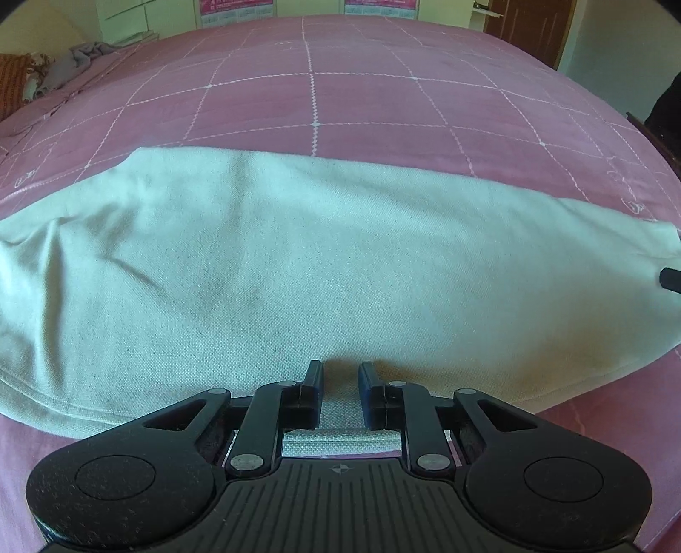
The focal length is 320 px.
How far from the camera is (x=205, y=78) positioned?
385mm

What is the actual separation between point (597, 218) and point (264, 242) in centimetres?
32.0

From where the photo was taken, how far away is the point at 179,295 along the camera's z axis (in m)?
0.176

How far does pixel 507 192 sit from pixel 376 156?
12.4 centimetres

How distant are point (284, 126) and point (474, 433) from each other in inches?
12.91

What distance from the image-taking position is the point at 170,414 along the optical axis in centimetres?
7.8

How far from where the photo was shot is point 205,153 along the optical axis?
238mm

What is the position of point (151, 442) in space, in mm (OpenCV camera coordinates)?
(-45, 35, 61)

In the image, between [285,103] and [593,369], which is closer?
[593,369]

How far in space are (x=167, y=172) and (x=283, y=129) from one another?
129 millimetres

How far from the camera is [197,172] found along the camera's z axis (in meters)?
0.235

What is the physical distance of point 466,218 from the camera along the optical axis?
220 millimetres

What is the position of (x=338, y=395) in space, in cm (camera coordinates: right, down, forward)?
(-0.1, 4.7, 14.6)

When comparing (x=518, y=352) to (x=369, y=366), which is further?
(x=518, y=352)

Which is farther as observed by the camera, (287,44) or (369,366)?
(287,44)

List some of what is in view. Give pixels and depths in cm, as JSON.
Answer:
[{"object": "pink checked bedsheet", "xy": [340, 98], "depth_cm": 33.9}, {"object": "pale grey-green pants", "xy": [298, 263], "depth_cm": 19.3}]

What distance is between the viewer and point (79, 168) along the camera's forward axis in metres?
0.284

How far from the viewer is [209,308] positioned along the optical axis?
6.82 inches
